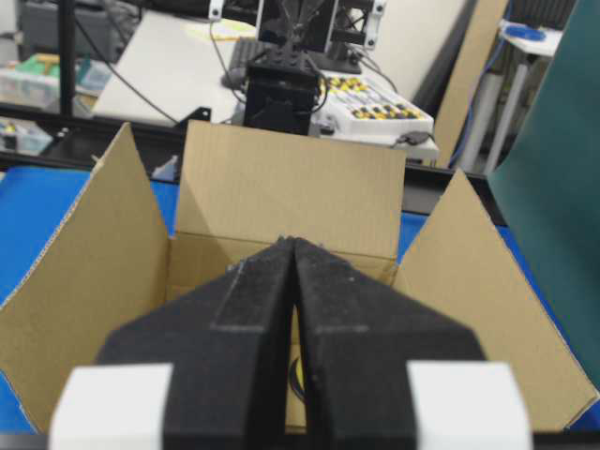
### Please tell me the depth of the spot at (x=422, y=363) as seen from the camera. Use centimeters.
8.4 cm

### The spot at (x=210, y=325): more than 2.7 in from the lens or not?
yes

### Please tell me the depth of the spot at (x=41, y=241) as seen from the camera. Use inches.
25.2 in

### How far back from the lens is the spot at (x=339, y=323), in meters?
0.093 m

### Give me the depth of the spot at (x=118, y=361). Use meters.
0.086 m

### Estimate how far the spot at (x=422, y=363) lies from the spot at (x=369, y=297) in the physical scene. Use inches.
1.1 in

